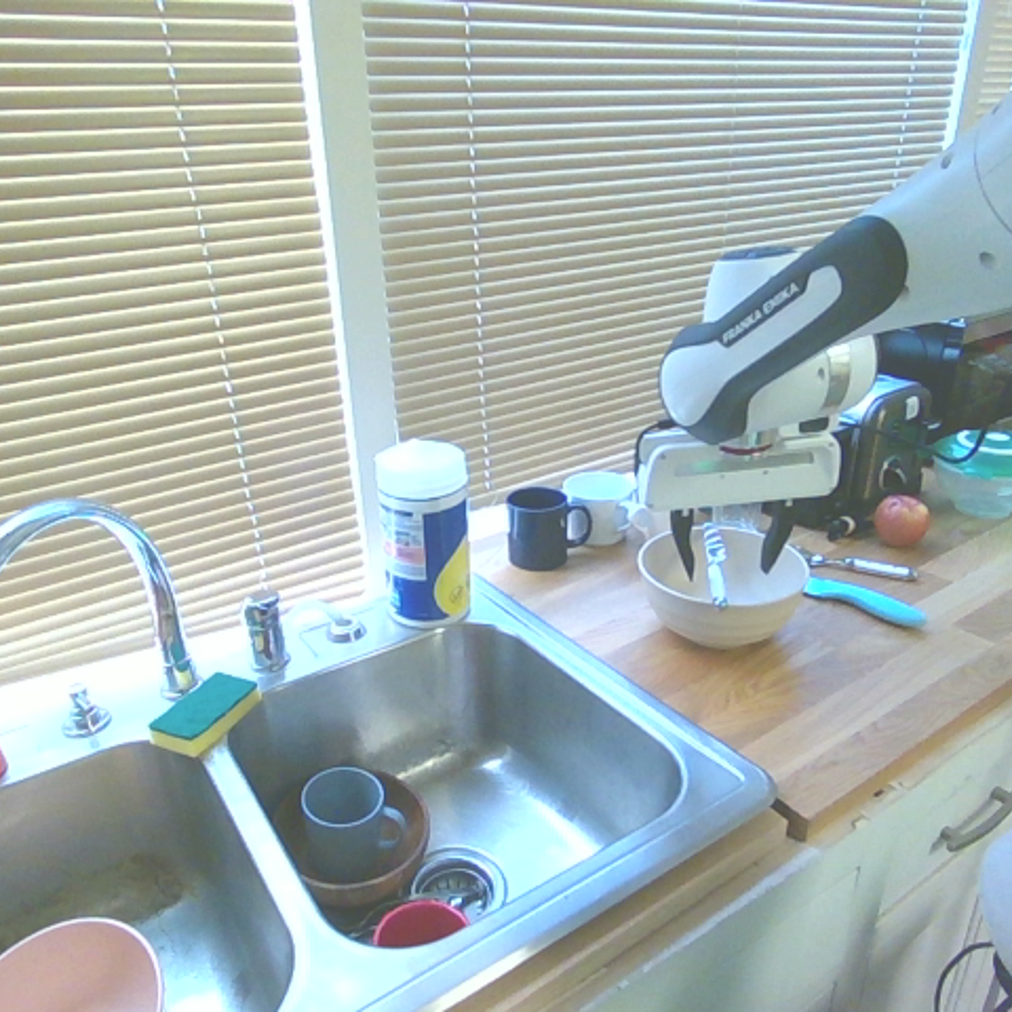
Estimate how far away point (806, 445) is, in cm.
81.2
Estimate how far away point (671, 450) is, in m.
0.817
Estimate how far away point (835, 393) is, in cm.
66.8
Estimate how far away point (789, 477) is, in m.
0.835
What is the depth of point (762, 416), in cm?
66.0
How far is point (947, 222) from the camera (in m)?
0.470
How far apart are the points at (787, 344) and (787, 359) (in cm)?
1.2
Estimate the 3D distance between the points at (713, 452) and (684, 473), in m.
0.035
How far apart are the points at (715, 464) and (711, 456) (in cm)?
1.3
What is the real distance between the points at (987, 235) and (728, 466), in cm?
39.1
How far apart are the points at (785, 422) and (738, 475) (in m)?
0.158
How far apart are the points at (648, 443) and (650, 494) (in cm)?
5.2
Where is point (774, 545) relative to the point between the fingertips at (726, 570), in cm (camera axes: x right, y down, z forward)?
4.2, -2.9, -2.8
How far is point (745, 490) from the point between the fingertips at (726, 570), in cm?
11.1
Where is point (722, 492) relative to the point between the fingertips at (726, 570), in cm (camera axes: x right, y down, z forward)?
-2.7, -8.4, -7.0
